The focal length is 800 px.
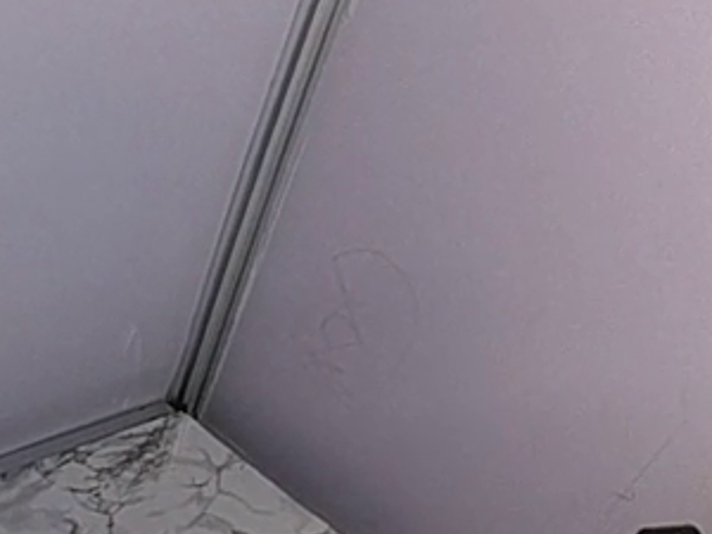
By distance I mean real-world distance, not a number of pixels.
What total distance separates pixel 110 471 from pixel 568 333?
429 millimetres

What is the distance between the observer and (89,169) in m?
0.622

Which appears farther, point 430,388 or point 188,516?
point 430,388

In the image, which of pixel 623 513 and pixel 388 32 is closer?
pixel 623 513

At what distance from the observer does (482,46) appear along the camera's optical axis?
67.9 cm

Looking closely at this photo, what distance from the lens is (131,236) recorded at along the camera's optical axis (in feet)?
2.306

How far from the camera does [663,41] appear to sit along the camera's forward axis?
1.971 feet

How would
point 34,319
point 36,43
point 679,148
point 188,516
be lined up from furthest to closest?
point 188,516, point 34,319, point 679,148, point 36,43

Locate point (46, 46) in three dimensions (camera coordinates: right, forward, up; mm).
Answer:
(-217, 531, 162)

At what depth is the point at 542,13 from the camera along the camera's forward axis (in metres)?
0.649

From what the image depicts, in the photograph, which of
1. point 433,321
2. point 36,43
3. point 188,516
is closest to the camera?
point 36,43

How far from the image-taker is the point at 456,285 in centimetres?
71.7

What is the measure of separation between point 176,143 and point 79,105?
0.409 ft

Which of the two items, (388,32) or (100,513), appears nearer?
(100,513)

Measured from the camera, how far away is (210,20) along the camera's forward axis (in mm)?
656

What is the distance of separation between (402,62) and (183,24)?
0.203 m

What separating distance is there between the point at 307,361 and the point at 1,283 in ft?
1.075

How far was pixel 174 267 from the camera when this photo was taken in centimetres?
77.5

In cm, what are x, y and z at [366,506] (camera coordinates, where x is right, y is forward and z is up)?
(1.3, 78.6, -24.1)

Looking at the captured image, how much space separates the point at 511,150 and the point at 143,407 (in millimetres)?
461

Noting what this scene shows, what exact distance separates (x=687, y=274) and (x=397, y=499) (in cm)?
35.5

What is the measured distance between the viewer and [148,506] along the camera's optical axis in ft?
2.216

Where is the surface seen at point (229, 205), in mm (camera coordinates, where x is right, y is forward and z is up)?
(-127, 802, 63)
